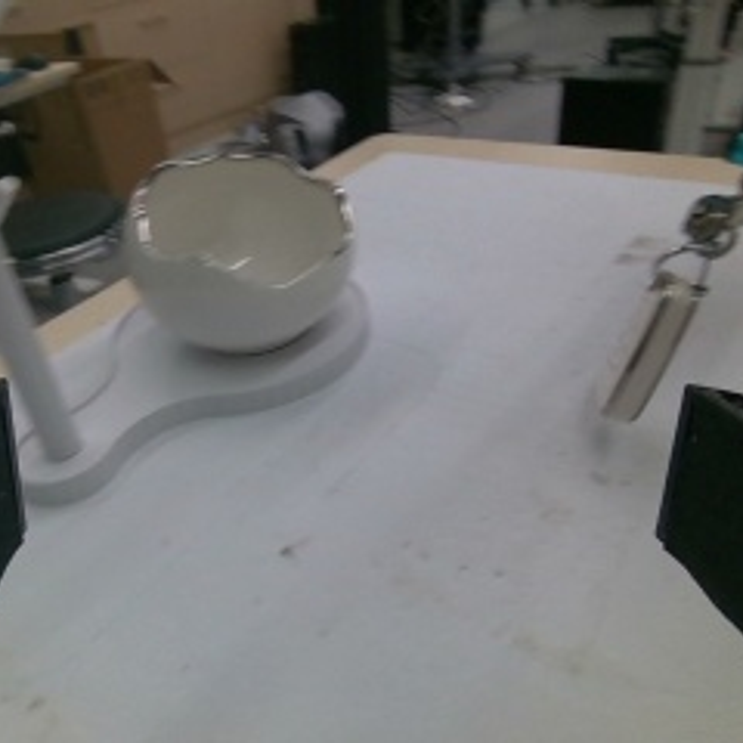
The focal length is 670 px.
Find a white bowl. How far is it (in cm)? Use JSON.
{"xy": [236, 230], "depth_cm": 43.7}
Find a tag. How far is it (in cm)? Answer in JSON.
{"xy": [648, 345], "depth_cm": 29.2}
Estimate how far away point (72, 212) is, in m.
1.233
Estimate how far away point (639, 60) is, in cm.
302.6
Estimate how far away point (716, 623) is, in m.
0.240
